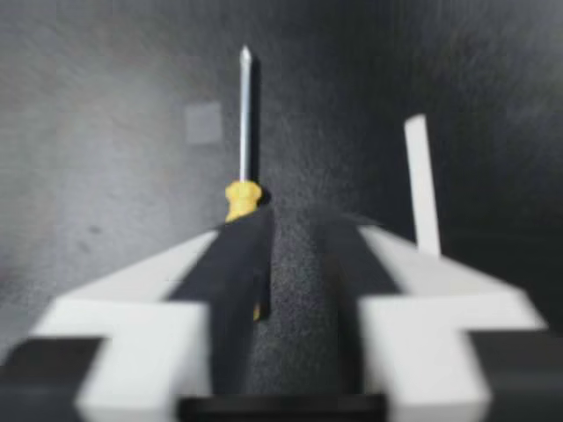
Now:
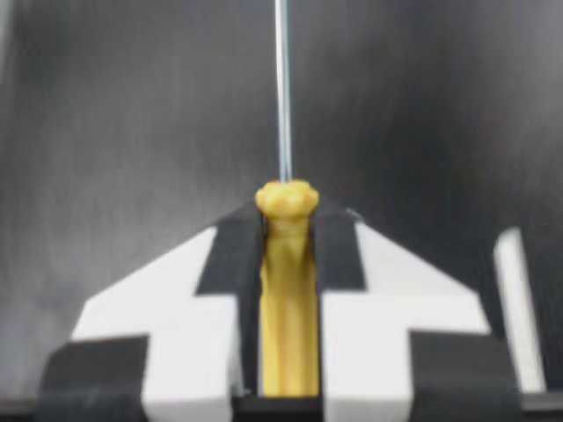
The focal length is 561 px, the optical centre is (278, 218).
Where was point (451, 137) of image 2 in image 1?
[372, 14]
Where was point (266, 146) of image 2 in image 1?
[179, 20]
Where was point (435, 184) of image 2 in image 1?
[354, 66]
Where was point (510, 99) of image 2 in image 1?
out of view
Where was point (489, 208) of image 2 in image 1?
[405, 93]
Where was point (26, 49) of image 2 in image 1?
out of view
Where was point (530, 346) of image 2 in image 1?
[432, 227]
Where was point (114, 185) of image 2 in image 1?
[16, 63]
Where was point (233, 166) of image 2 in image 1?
[145, 43]
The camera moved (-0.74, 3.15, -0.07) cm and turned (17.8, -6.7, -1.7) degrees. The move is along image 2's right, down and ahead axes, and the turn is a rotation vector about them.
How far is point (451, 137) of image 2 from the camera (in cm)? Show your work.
In image 1: (372, 14)
Lens distortion: small
Corrected for the turn = (372, 14) rotated by (-17.8, 6.7, 1.7) degrees = (437, 198)
Parallax in y = 198 - 137 = 61 px
Pixels from centre = 198 - 218 = -20 px
Depth = (focal length * move down - pixels from centre * move ahead) / parallax = (561 * 3.15 - (-20) * (-0.07)) / 61 = (1767.15 - 1.4) / 61 = 1765.75 / 61 = 28.9 cm
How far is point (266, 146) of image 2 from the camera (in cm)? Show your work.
In image 1: (179, 20)
Lens distortion: small
Corrected for the turn = (179, 20) rotated by (-17.8, 6.7, 1.7) degrees = (253, 202)
Parallax in y = 202 - 146 = 56 px
Pixels from centre = 202 - 218 = -16 px
Depth = (focal length * move down - pixels from centre * move ahead) / parallax = (561 * 3.15 - (-16) * (-0.07)) / 56 = (1767.15 - 1.12) / 56 = 1766.03 / 56 = 31.5 cm
